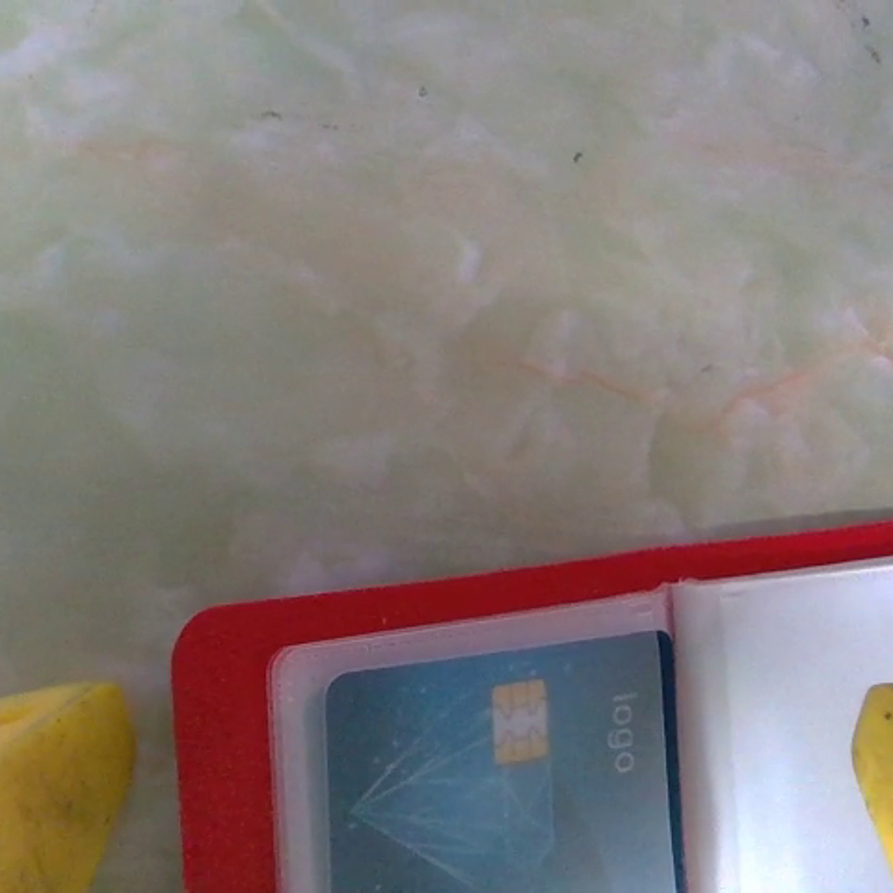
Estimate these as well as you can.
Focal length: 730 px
In which direction and by how much should the end effector translate sideways to align with the teal credit card?
=> Right by 0.003 m.
